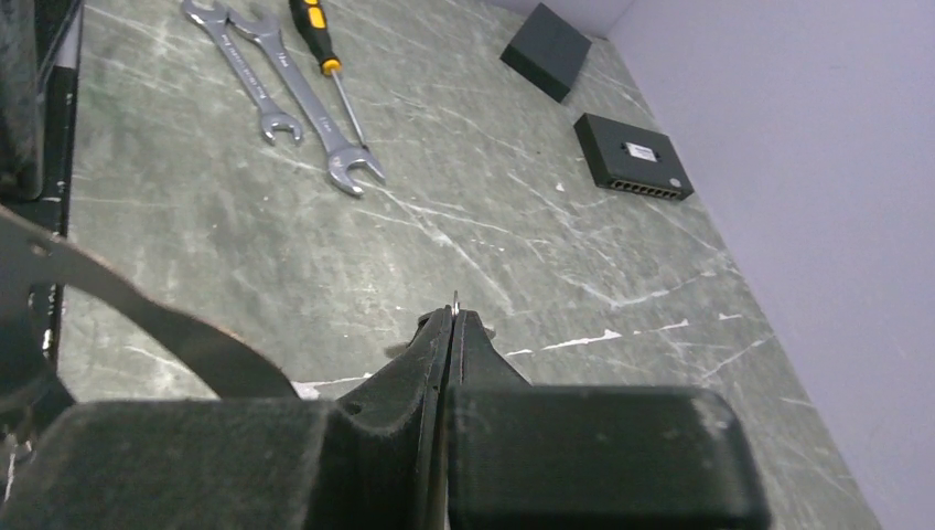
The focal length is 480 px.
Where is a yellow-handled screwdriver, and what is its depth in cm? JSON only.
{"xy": [310, 24], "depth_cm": 45.4}
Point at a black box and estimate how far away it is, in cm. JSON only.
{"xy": [547, 50], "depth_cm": 64.3}
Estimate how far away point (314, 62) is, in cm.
46.1
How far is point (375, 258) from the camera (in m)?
0.387
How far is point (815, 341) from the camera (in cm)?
57.4
